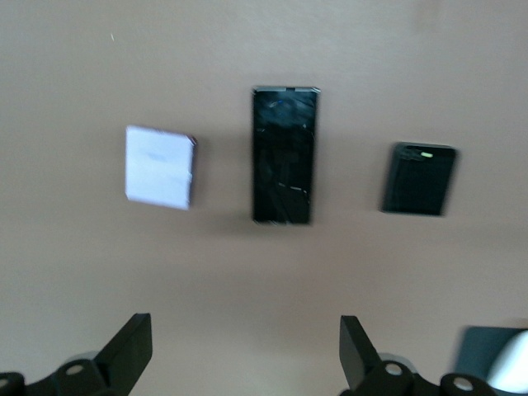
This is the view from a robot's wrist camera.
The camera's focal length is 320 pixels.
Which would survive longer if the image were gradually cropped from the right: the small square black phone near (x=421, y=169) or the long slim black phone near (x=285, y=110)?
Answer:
The long slim black phone
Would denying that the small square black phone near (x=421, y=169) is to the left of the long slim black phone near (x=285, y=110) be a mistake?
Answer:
No
